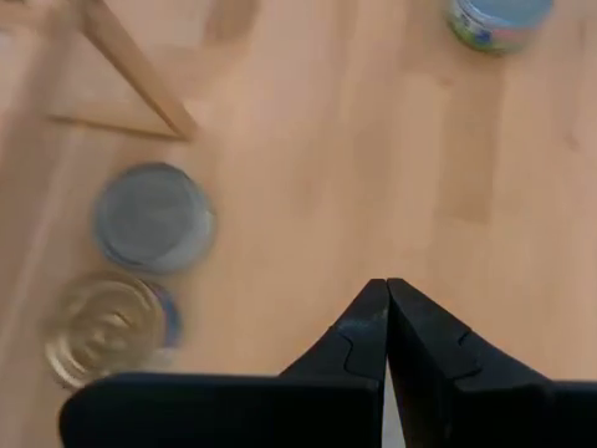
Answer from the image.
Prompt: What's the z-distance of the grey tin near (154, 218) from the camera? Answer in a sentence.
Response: It's about 31.6 centimetres away.

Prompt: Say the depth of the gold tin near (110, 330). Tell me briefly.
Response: Somewhere near 28.9 centimetres.

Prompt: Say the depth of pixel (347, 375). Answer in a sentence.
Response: That's 5.8 centimetres.

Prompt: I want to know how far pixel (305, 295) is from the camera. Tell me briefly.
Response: Looks like 32.3 centimetres.

